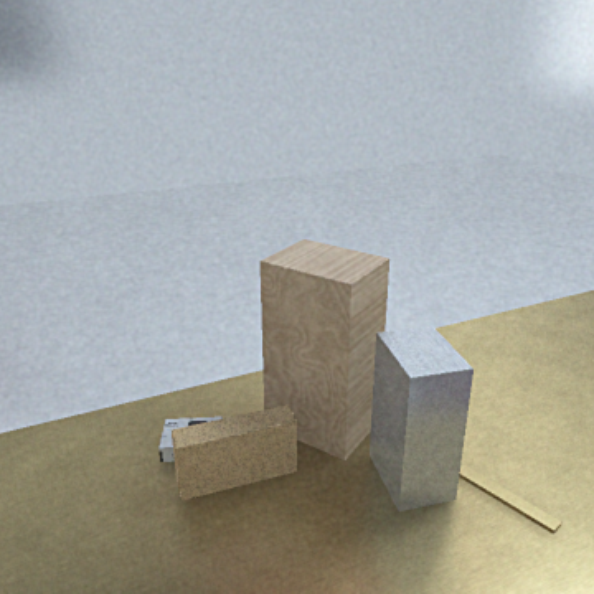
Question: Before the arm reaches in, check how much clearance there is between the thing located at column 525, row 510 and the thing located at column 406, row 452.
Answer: 0.8 in

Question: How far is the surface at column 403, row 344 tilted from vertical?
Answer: 90 degrees

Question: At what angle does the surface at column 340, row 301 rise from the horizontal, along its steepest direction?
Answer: 90 degrees

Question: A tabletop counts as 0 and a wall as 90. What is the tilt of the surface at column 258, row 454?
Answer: 90 degrees

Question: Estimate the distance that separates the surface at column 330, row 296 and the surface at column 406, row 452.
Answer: 7.9 in

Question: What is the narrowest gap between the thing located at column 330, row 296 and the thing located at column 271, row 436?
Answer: 1.2 in

